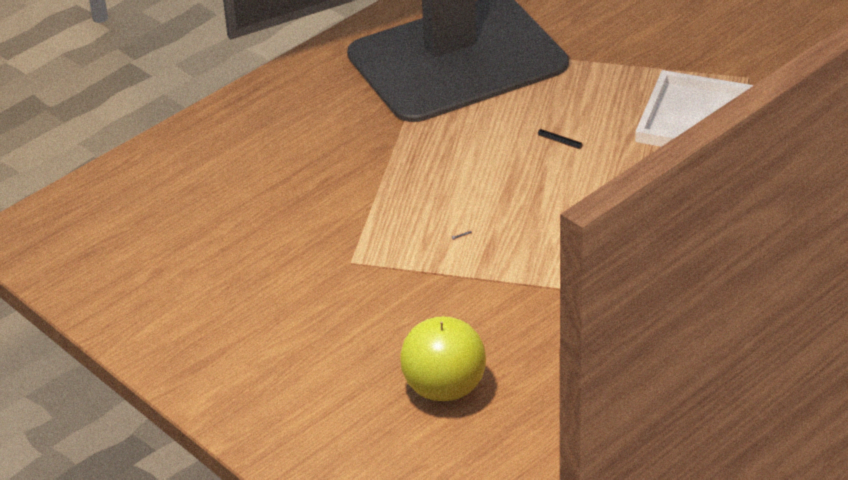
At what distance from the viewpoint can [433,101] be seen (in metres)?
2.44

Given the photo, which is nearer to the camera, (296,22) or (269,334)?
(269,334)

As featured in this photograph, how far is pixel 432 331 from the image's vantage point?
2059 mm

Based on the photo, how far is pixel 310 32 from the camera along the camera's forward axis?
3797 mm

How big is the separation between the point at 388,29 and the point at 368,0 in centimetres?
133.4

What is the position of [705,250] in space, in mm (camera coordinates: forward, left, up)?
(1522, -197, -7)

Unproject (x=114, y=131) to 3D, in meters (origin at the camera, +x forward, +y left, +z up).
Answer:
(3.604, 0.513, 0.180)

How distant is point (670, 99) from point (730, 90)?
0.223 ft

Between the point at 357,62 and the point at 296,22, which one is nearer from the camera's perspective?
the point at 357,62

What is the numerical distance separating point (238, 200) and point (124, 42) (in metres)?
1.53

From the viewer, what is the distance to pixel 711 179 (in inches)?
58.33

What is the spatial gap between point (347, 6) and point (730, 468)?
225.2cm

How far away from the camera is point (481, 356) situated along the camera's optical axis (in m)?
2.06

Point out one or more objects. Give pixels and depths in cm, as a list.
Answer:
- monitor (431, 51): 249.8 cm

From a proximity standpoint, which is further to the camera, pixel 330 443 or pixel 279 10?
pixel 279 10

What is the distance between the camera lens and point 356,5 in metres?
3.85

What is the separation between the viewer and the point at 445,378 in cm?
204.6

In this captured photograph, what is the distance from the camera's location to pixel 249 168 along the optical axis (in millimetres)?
2377
